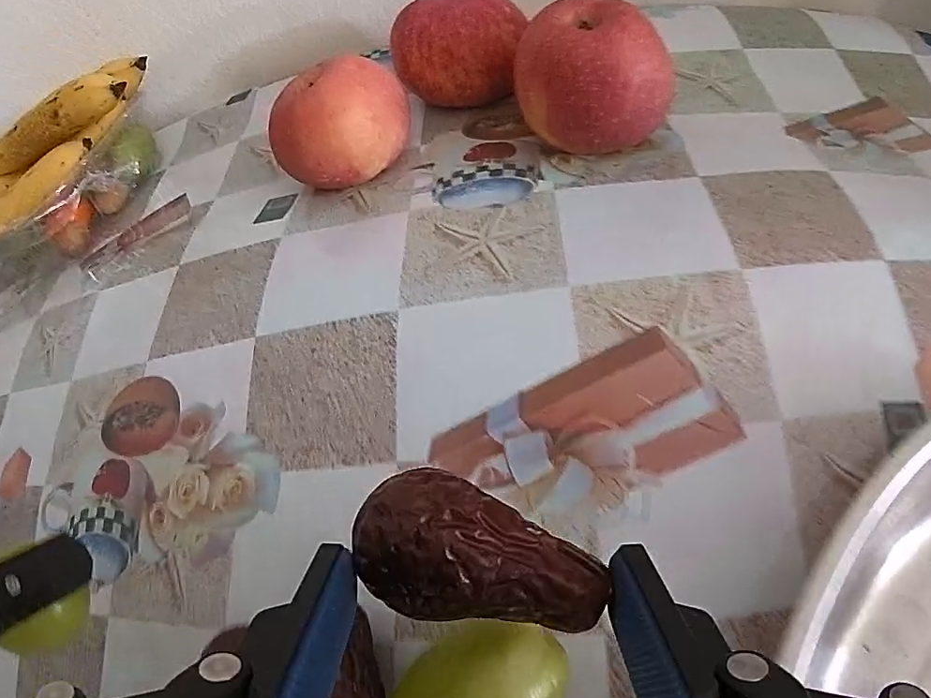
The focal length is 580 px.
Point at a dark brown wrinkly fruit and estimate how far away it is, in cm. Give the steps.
Pixel: (440, 550)
Edge pixels: (363, 505), (576, 632)
Apparent size = √((576 − 363)² + (632 − 505)²) = 248 px
True size ≈ 5.1 cm
Depth = focal length × true size ÷ apparent size = 580 × 5.1 ÷ 248 = 11.9 cm
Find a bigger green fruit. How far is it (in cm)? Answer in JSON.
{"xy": [491, 681], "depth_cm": 13.3}
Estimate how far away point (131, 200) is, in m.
0.34
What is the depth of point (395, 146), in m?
0.26
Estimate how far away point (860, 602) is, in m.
0.14
